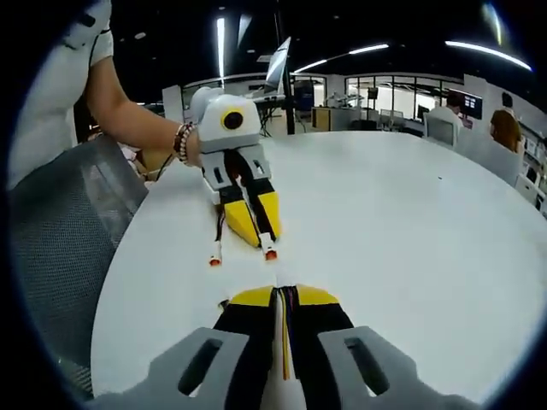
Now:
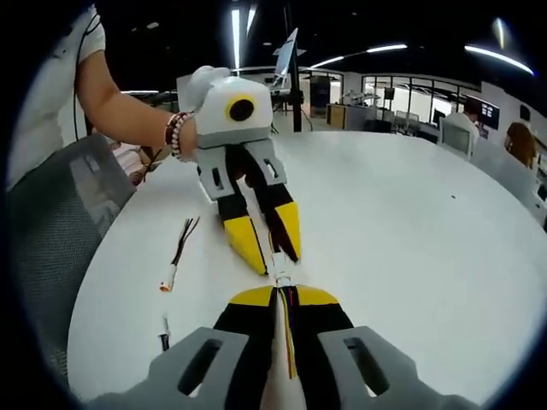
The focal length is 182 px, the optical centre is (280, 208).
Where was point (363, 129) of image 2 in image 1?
[350, 129]
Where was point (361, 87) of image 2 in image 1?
[344, 89]
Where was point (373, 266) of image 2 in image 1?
[381, 224]
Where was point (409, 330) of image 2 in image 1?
[421, 265]
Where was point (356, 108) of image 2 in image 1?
[341, 110]
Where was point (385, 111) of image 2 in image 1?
[370, 110]
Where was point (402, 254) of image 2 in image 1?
[401, 216]
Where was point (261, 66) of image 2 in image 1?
[244, 73]
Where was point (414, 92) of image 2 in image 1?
[397, 90]
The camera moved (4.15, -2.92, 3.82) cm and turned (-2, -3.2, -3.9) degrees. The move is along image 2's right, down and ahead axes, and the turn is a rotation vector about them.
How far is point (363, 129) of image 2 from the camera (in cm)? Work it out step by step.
In image 1: (350, 129)
Lens distortion: too large to triangulate
Depth ≈ 429.2 cm
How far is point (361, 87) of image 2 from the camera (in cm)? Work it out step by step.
In image 1: (344, 89)
Lens distortion: too large to triangulate
Depth ≈ 488.9 cm
